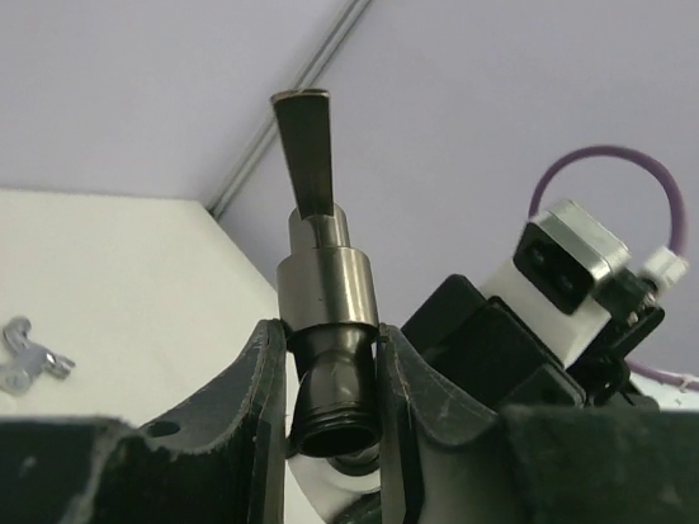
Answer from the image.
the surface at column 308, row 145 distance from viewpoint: 0.131 m
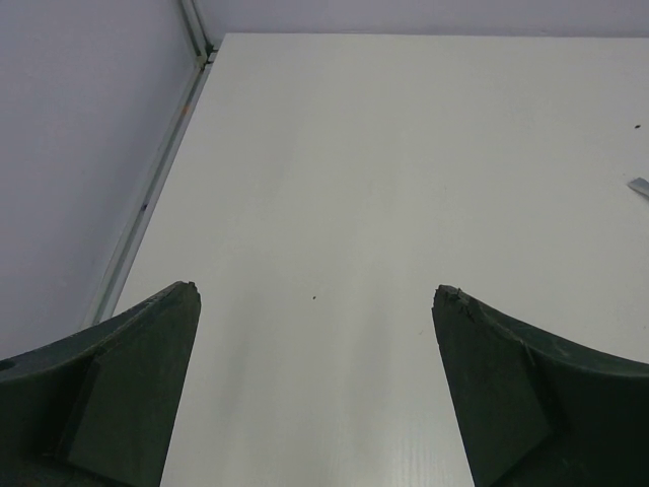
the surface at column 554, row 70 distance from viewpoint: 0.540 m
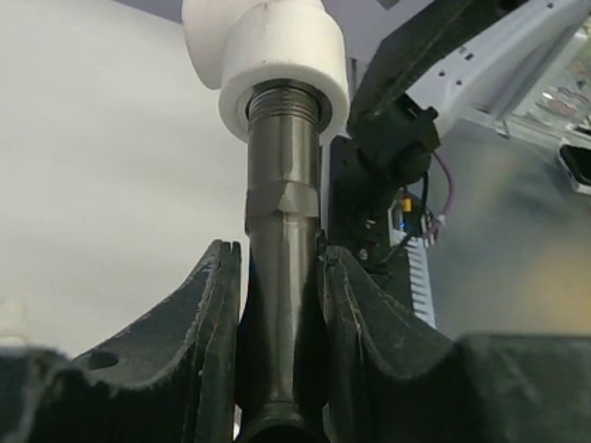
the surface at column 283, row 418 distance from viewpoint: 0.104 m
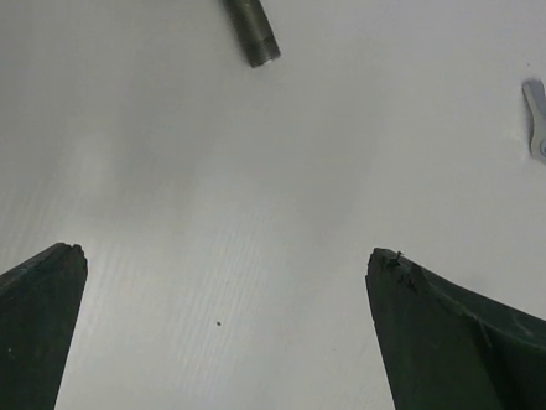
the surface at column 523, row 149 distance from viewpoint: 0.399 m
